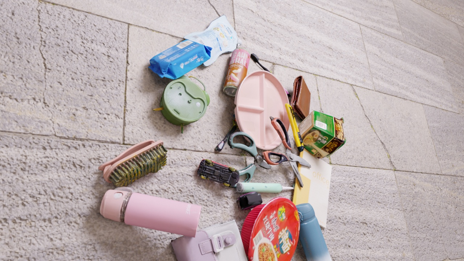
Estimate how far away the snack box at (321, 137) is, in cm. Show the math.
Edges: (300, 134), (343, 134)
True size across the view ≈ 13.4 cm
Apparent size = 343 - 300 = 43 px
Focal length ≈ 330 px
Distance from the camera = focal length · true size / apparent size = 330 · 13.4 / 43 = 102.8 cm
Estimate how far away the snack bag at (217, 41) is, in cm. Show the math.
Edges: (185, 39), (224, 15)
True size across the view ≈ 13.7 cm
Apparent size = √((224 - 185)² + (39 - 15)²) = 46 px
Distance from the camera = focal length · true size / apparent size = 330 · 13.7 / 46 = 98.3 cm
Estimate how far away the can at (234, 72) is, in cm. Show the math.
Edges: (242, 48), (231, 96)
True size across the view ≈ 14.5 cm
Apparent size = √((242 - 231)² + (96 - 48)²) = 49 px
Distance from the camera = focal length · true size / apparent size = 330 · 14.5 / 49 = 97.7 cm
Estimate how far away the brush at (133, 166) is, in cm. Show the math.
Edges: (103, 178), (166, 150)
True size across the view ≈ 15.2 cm
Apparent size = √((166 - 103)² + (178 - 150)²) = 69 px
Distance from the camera = focal length · true size / apparent size = 330 · 15.2 / 69 = 72.7 cm
